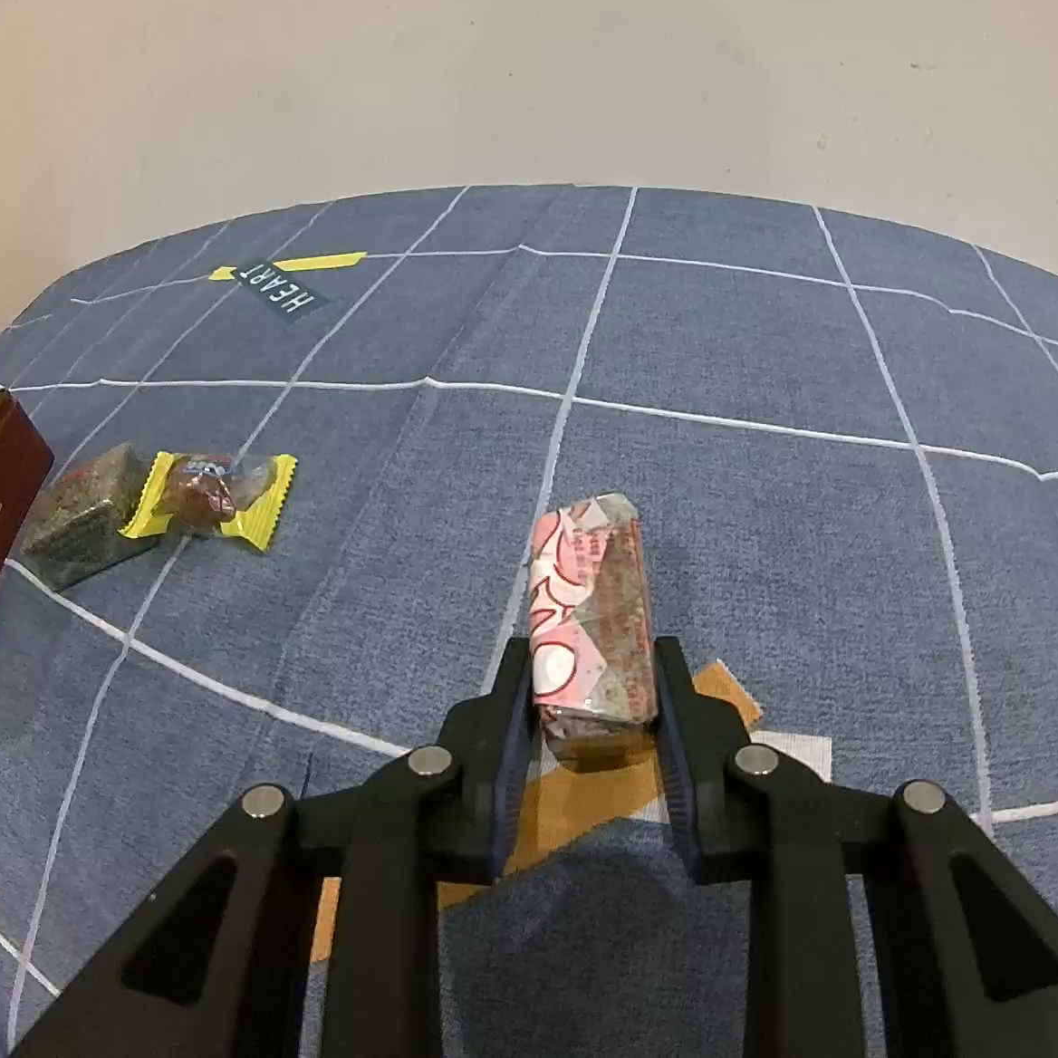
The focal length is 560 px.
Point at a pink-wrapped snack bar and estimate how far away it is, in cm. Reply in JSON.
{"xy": [587, 565], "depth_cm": 11.2}
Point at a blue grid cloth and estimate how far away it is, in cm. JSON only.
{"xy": [969, 557], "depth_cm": 14.2}
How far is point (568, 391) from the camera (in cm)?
19.6
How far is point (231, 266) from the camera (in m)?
0.320
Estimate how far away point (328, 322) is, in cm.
24.3
